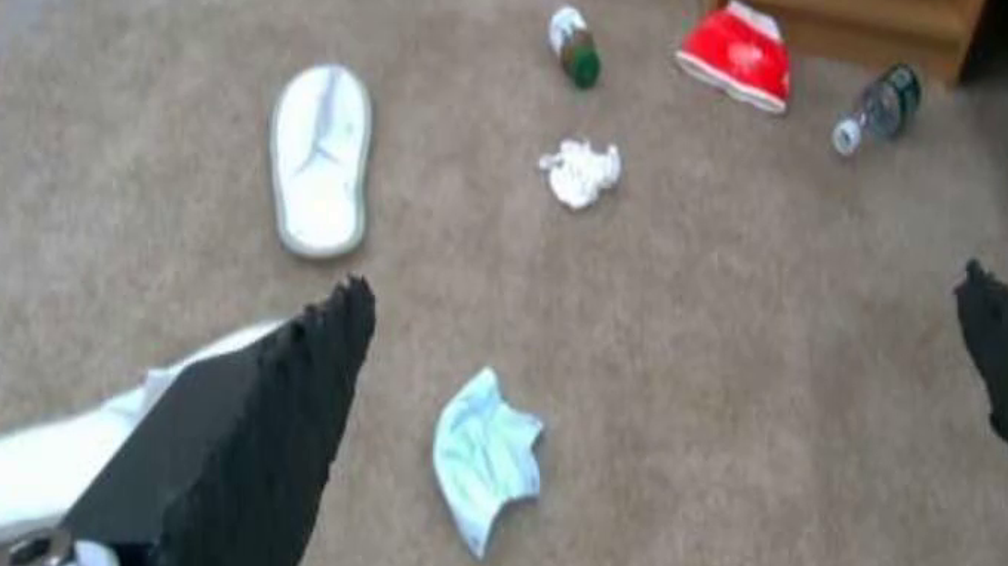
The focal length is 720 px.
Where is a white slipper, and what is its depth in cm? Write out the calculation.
Location: (322, 123)
Endpoints: (272, 161), (366, 161)
Size in the image = 366 - 272 = 94 px
Real size ≈ 9.9 cm
Distance = focal length · real size / size in the image = 720 · 9.9 / 94 = 75.8 cm
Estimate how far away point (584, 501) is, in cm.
61.6
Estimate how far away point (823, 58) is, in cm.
110.5
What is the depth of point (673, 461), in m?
0.651
